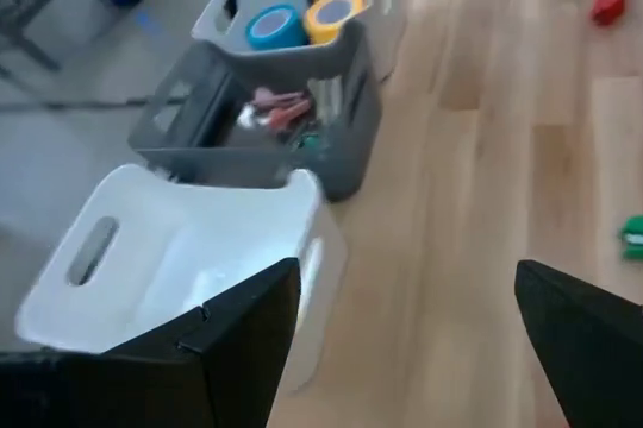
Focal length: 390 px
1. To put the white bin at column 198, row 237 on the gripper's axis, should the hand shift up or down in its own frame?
down
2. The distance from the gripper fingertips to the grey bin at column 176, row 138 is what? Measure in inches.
13 in
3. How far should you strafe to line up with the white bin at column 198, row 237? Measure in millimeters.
172 mm left
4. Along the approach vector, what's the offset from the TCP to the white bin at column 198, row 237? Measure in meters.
0.22 m
